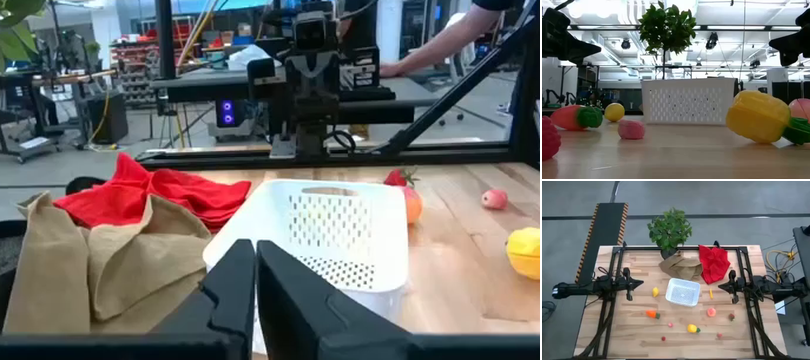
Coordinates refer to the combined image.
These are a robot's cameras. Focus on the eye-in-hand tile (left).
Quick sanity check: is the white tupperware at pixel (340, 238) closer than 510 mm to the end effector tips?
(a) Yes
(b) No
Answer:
(a) Yes
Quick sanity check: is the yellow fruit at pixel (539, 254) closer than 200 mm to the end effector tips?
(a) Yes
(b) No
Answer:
(b) No
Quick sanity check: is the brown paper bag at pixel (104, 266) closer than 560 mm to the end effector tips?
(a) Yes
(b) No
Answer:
(a) Yes
